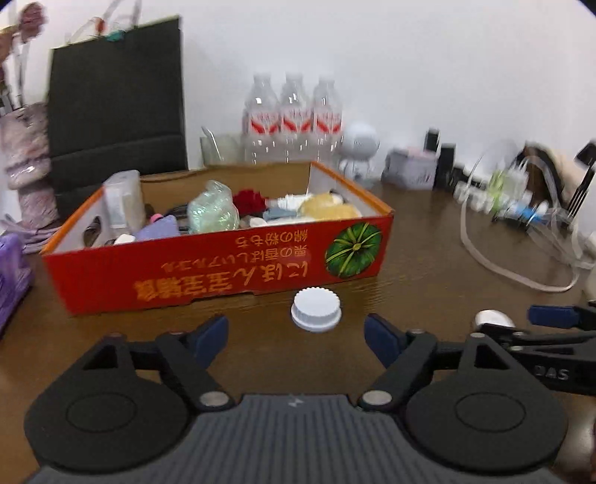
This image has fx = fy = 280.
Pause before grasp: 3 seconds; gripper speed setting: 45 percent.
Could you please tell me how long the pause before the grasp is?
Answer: 3 seconds
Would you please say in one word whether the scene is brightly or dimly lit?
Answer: Brightly
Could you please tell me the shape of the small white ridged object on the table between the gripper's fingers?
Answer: Round, like a short cylinder
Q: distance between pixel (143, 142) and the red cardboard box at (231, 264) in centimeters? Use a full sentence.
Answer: A string stretched from pixel (143, 142) to the red cardboard box at (231, 264) would measure 29.7 centimetres.
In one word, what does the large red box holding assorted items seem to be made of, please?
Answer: Cardboard
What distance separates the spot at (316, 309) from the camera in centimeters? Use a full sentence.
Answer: The camera is separated from the spot at (316, 309) by 21.9 centimetres.
